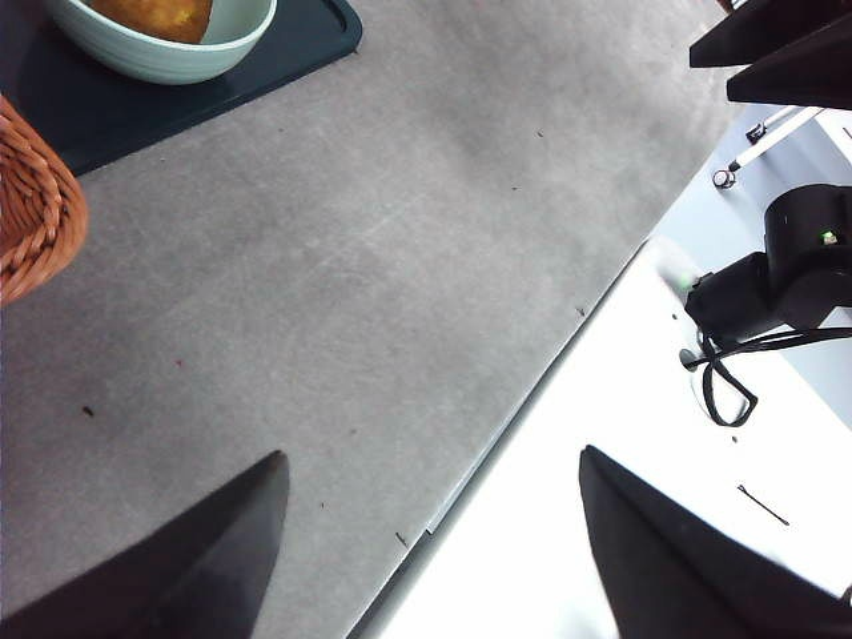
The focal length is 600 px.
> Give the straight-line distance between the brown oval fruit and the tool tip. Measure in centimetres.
29.4
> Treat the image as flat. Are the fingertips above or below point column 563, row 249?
below
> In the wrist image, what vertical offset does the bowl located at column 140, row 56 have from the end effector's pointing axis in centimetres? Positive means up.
8.8
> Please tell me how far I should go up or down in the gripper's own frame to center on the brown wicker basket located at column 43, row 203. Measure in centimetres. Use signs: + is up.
3.2
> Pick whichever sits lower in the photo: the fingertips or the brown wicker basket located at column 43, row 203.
the fingertips
